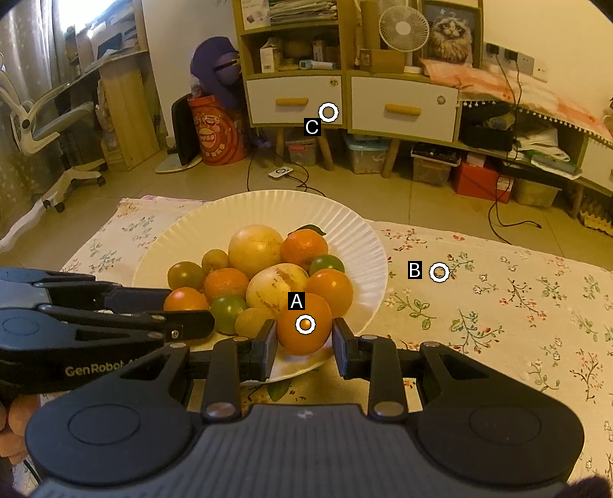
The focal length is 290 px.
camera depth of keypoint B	245 millimeters
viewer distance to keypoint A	130 millimeters
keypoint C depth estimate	902 millimeters
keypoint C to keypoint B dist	843 millimeters
